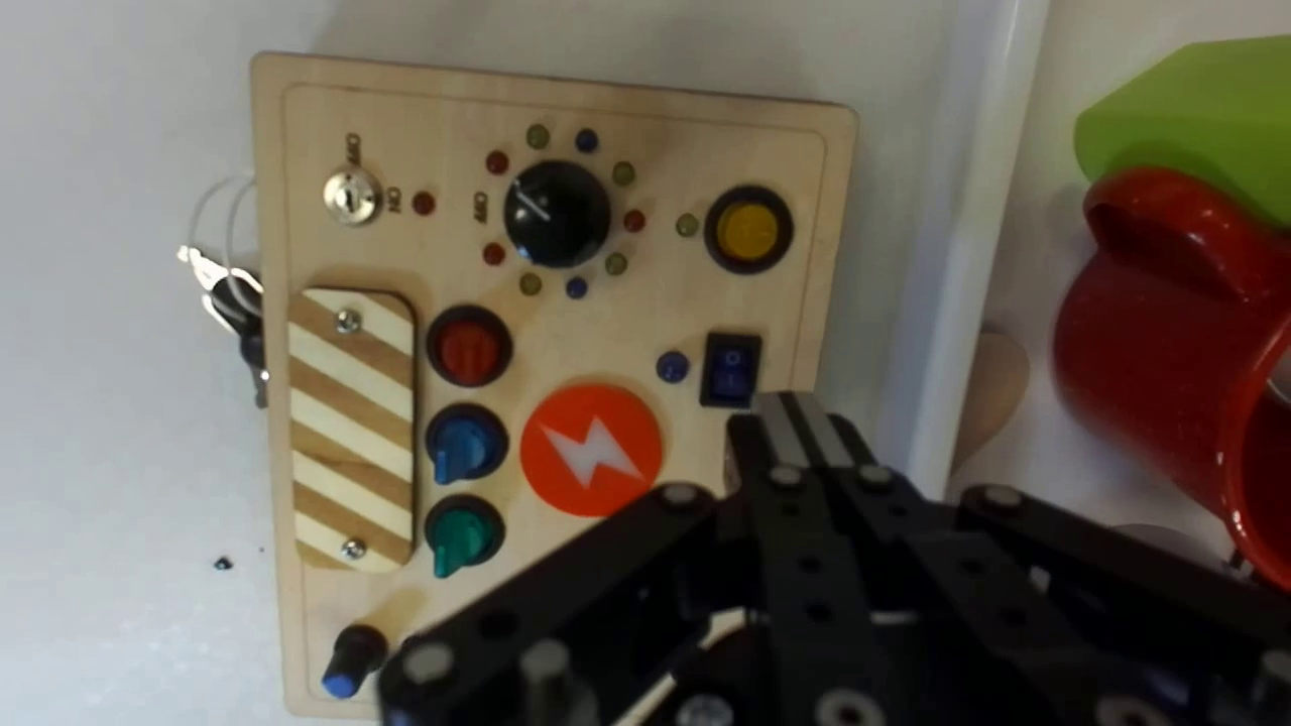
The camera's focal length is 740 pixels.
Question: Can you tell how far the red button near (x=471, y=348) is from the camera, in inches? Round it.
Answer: 8 in

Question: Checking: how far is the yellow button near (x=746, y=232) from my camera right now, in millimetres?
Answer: 190 mm

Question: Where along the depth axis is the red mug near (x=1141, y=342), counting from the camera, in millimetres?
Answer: 195 mm

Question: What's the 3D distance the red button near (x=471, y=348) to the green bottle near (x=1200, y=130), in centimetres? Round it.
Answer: 18 cm

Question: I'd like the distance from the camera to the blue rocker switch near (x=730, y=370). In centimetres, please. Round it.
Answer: 20 cm

